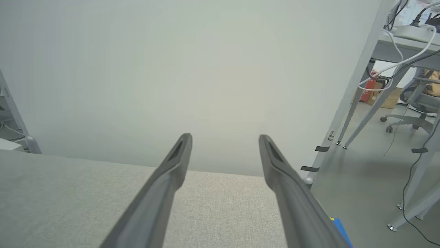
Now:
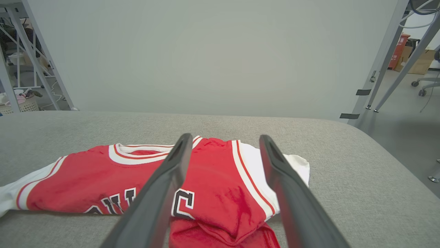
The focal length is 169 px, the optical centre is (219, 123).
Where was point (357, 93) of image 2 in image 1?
[316, 149]
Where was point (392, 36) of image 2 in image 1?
[349, 102]
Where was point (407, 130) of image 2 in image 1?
[372, 170]
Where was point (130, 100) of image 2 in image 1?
[88, 135]
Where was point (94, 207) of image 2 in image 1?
out of view
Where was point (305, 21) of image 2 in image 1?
[266, 81]
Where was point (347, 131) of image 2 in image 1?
hidden
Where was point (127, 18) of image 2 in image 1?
[87, 57]
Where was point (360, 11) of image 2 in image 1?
[318, 77]
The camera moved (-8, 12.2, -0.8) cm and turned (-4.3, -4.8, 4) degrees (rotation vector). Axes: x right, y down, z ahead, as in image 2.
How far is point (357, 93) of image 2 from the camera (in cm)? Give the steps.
Same point in image 1: (316, 149)
Lens distortion: small
With the camera's turn undone = (316, 149) rotated by (4.3, 4.8, -4) degrees = (336, 130)
Parallax in y = 130 - 93 = 37 px
Pixels from centre = 130 - 123 = 7 px
Depth = (focal length * move down - pixels from centre * move ahead) / parallax = (169 * 12.2 - 7 * (-0.8)) / 37 = (2061.8 - (-5.6)) / 37 = 2067.4 / 37 = 55.9 cm
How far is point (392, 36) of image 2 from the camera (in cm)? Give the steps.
Same point in image 1: (349, 102)
Lens distortion: too large to triangulate
Depth by eye ≈ 45.1 cm
